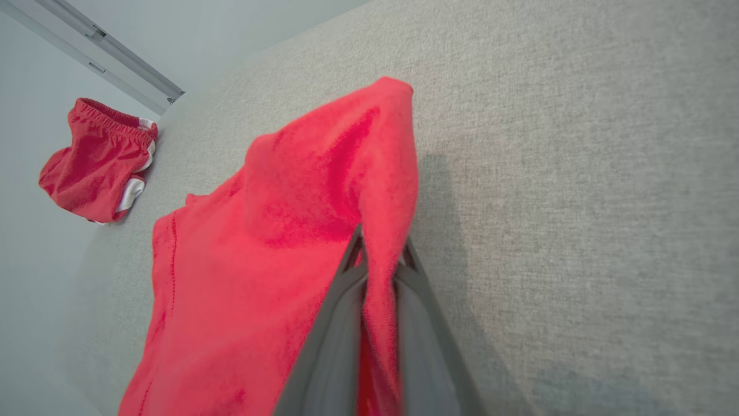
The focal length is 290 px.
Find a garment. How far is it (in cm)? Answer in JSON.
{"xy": [90, 179], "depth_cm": 35.3}
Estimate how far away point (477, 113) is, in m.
0.164
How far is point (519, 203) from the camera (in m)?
0.133
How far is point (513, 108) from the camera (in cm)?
15.4
